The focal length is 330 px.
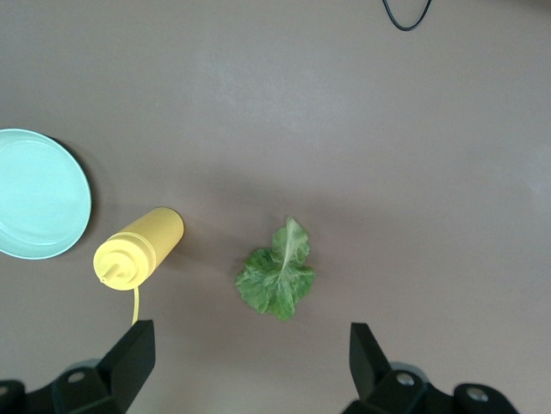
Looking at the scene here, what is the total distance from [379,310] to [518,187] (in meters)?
0.292

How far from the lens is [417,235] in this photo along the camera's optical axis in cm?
53.0

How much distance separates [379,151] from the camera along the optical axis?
0.502 m

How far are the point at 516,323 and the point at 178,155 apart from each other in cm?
62.3

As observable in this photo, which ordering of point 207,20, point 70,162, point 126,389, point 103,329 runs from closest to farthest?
point 126,389
point 207,20
point 70,162
point 103,329

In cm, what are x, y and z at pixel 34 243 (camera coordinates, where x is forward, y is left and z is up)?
(53.1, 39.2, -5.7)

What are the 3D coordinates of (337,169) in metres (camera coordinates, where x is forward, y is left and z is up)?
(0.509, -0.092, 0.059)

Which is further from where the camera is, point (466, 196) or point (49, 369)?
point (49, 369)

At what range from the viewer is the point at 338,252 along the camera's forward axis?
1.763 feet

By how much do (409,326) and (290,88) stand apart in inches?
17.13

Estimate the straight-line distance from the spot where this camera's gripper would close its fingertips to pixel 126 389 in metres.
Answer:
0.062

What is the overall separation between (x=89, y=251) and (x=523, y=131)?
2.303ft

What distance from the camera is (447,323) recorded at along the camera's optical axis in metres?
0.562

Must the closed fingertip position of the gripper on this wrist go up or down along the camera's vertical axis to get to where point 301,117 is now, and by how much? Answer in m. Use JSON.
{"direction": "up", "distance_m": 0.194}

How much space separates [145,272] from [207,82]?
28.2 centimetres

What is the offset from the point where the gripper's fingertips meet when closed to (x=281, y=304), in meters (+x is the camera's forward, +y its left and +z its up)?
(0.375, -0.017, -0.096)

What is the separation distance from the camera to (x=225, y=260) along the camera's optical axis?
0.543m

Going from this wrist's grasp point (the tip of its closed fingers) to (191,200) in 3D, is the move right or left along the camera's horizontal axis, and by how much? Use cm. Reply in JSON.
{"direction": "left", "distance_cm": 12.4}

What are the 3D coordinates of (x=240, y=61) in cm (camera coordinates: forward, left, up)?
(47.7, 5.3, 21.1)

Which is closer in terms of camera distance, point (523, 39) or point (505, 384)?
point (523, 39)

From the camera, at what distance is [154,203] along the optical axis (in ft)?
1.716

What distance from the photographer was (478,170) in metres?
0.506

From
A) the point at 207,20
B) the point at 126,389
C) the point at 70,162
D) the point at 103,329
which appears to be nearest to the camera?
the point at 126,389

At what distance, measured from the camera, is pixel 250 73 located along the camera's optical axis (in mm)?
480

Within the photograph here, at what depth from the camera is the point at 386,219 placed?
0.525m

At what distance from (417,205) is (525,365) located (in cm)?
35.7
